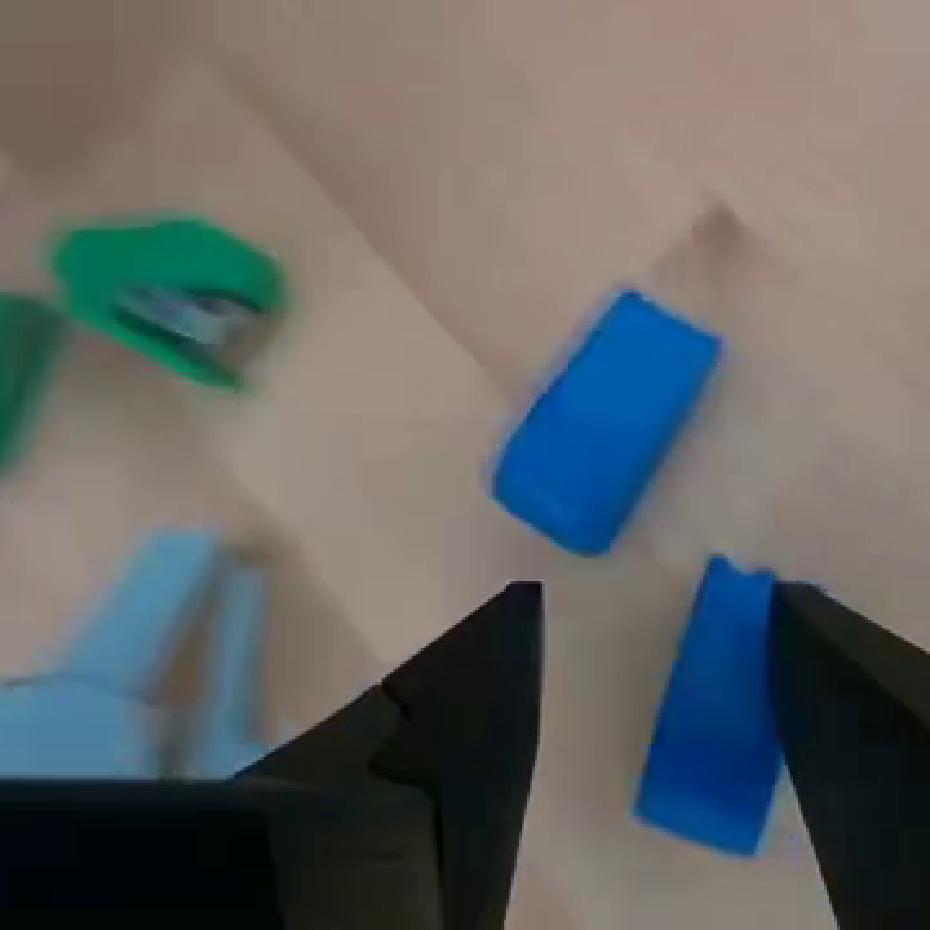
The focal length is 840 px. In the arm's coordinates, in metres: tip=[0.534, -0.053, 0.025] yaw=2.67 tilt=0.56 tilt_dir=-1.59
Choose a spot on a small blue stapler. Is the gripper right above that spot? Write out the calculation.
Small blue stapler: pixel (703, 711)
Spot straight below the gripper: (681, 615)
Error right in the picture ≈ 0.005 m
Error up in the picture ≈ -0.012 m
Picture right, in the arm's axes = (cos(yaw), sin(yaw)) = (cos(2.67), sin(2.67)) = (-0.891, 0.454)
Picture up, in the arm's axes = (-sin(yaw), cos(yaw)) = (-0.454, -0.891)
Move = error right · picture right + error up · picture up = 0.005 · (-0.891, 0.454) + (-0.012) · (-0.454, -0.891) = (0.001, 0.013) m
Goal = tip + move = (0.534, -0.053) + (0.001, 0.013) = (0.535, -0.040) m
Length of the move = √(0.001² + 0.013²) = 0.013 m
Lined up (within 0.02 m)? 0.013 < 0.02, so yes
